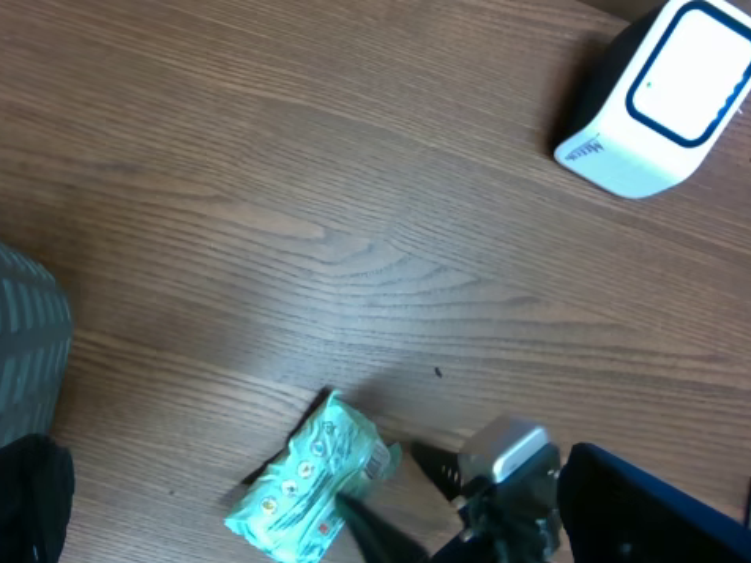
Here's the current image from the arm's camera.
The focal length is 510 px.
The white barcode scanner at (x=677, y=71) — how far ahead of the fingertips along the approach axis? 31.8 centimeters.
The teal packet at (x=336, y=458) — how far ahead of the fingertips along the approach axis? 20.7 centimeters.
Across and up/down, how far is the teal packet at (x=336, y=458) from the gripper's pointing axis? 1.9 centimeters to the right and 20.3 centimeters down.
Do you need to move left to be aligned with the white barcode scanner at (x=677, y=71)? No.
